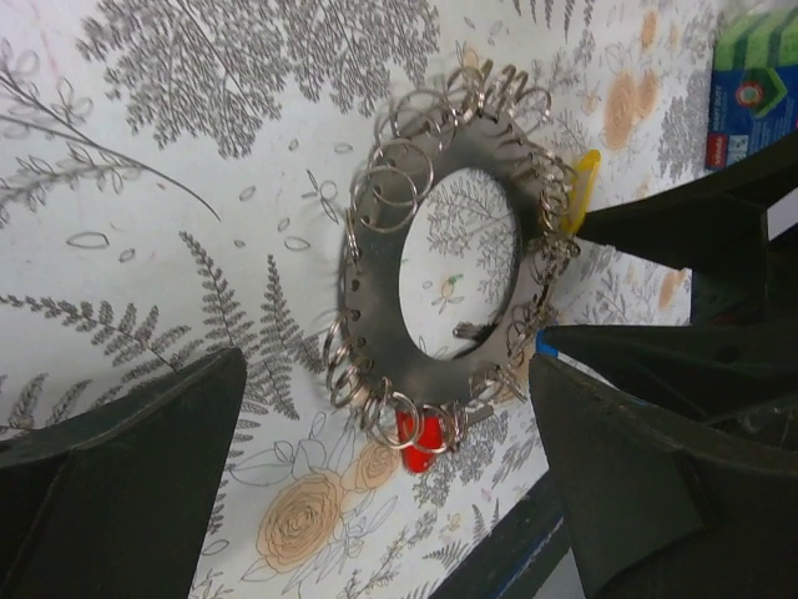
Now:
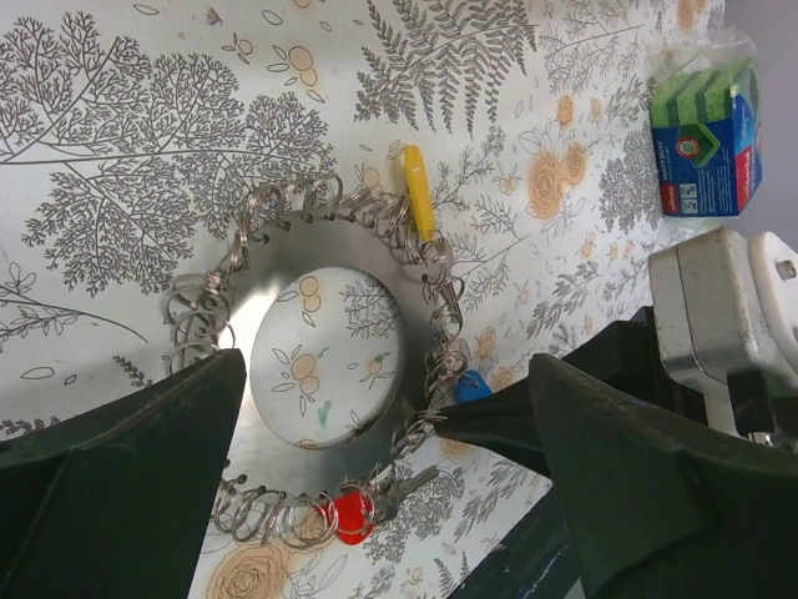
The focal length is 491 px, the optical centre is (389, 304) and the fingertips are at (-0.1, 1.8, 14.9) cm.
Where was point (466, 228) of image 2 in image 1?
[547, 145]
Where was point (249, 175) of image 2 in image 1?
[351, 25]
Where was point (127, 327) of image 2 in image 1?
[198, 196]
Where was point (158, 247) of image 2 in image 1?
[242, 97]
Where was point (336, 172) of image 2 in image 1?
[437, 45]
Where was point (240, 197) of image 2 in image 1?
[338, 52]
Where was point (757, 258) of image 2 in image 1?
out of view
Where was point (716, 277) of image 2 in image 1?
out of view
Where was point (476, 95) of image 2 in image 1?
out of view
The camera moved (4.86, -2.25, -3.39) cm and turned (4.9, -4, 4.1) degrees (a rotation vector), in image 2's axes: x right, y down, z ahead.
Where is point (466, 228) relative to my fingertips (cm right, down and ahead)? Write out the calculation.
In image 1: (547, 145)
Lens distortion: small
Without the rotation = (547, 145) rotated by (-4.9, 4, -4.1) degrees = (571, 175)
Shift in x = 571 - 466 = 105 px
Pixels from centre = 571 - 389 = 182 px
Depth = (focal length · move right - pixels from centre · move ahead) / shift = (491 · 4.86 - 182 · (-3.39)) / 105 = (2386.26 - (-616.98)) / 105 = 3003.24 / 105 = 28.6 cm
Right of the camera = (x - centre x) · depth / focal length = (466 - 389) · 28.6 / 491 = 4.5 cm
Down from the camera = (y - centre y) · depth / focal length = (228 - 304) · 28.6 / 491 = -4.4 cm
Offset = (right, down, depth) - fingertips = (4.5, -4.4, 28.6) - (-0.1, 1.8, 14.9) = (4.6, -6.2, 13.7) cm
If I closed now, would that point be between the fingertips? no
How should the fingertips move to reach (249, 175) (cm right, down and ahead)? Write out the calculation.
In image 1: (351, 25)
Lens distortion: small
Without the rotation = (351, 25) rotated by (-4.9, 4, -4.1) degrees = (369, 81)
Shift in x = 369 - 249 = 120 px
Pixels from centre = 369 - 389 = -20 px
Depth = (focal length · move right - pixels from centre · move ahead) / shift = (491 · 4.86 - (-20) · (-3.39)) / 120 = (2386.26 - 67.8) / 120 = 2318.46 / 120 = 19.3 cm
Right of the camera = (x - centre x) · depth / focal length = (249 - 389) · 19.3 / 491 = -5.5 cm
Down from the camera = (y - centre y) · depth / focal length = (175 - 304) · 19.3 / 491 = -5.1 cm
Offset = (right, down, depth) - fingertips = (-5.5, -5.1, 19.3) - (-0.1, 1.8, 14.9) = (-5.4, -6.9, 4.4) cm
If I closed now, would that point be between the fingertips? no
